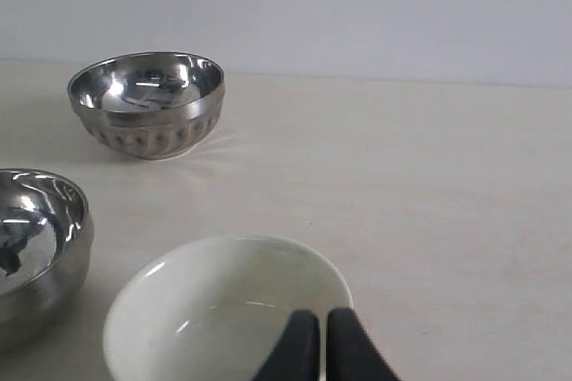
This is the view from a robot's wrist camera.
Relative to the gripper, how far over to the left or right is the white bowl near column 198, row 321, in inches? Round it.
Left: 3 inches

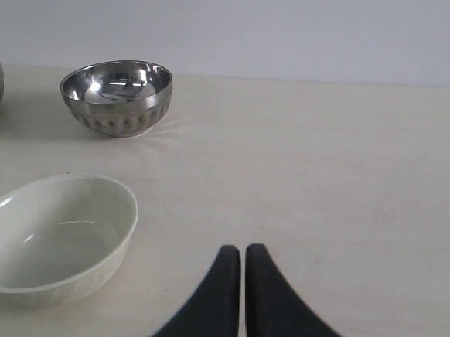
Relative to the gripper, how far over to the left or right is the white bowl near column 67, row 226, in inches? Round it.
Left: 7 inches

